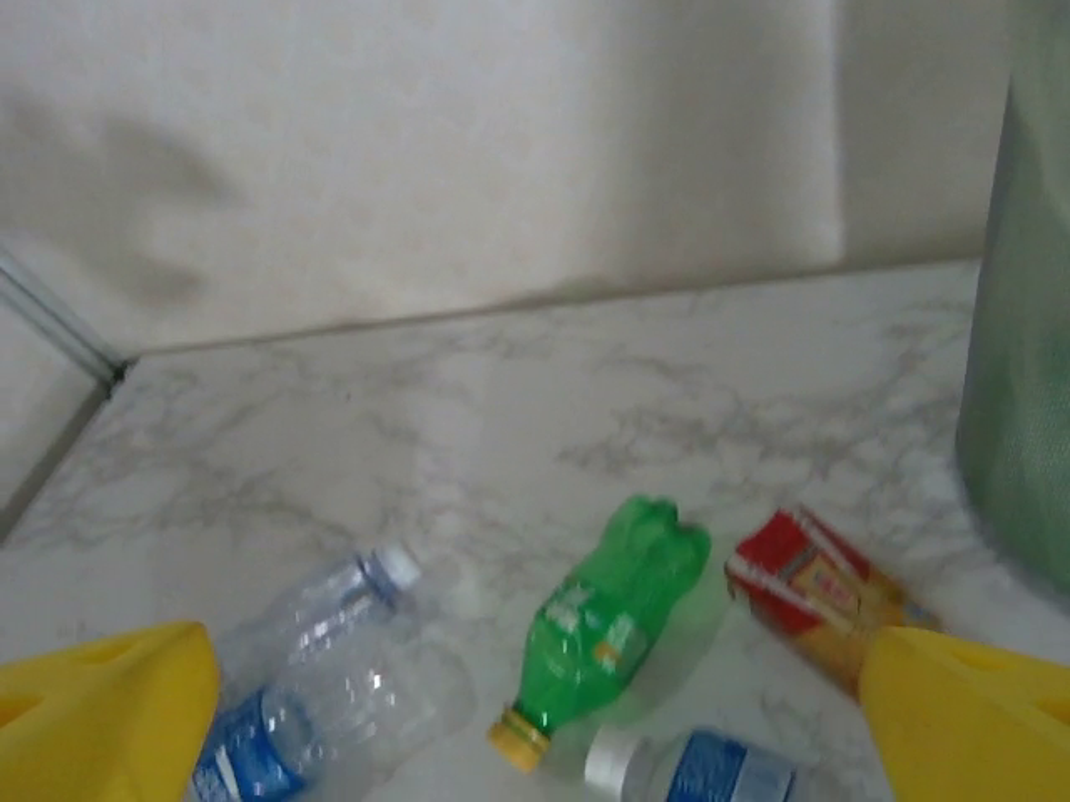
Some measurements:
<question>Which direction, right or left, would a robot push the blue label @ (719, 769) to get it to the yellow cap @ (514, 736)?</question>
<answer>left</answer>
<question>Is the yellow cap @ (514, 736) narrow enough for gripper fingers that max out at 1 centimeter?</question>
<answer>No.</answer>
